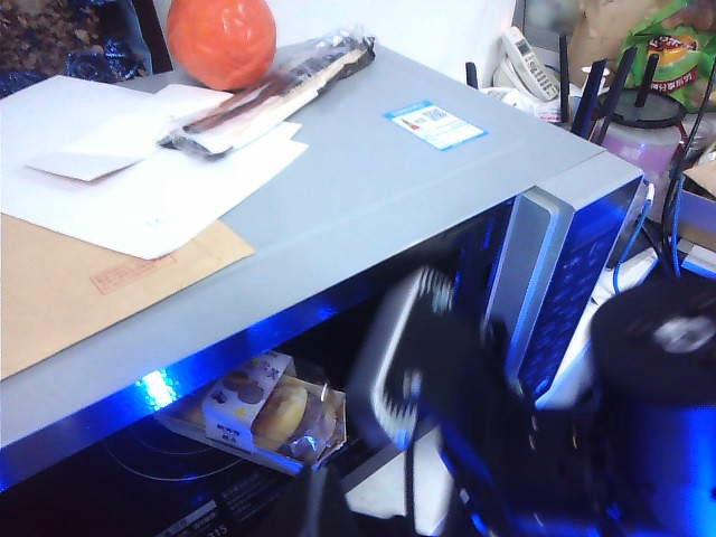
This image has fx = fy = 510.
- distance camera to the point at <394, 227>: 0.26m
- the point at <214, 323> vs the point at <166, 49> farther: the point at <166, 49>
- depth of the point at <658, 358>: 0.17m
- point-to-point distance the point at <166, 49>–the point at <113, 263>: 0.40m
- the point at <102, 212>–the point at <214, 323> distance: 0.10m
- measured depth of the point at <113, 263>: 0.23m
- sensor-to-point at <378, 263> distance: 0.24m
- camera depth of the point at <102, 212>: 0.26m
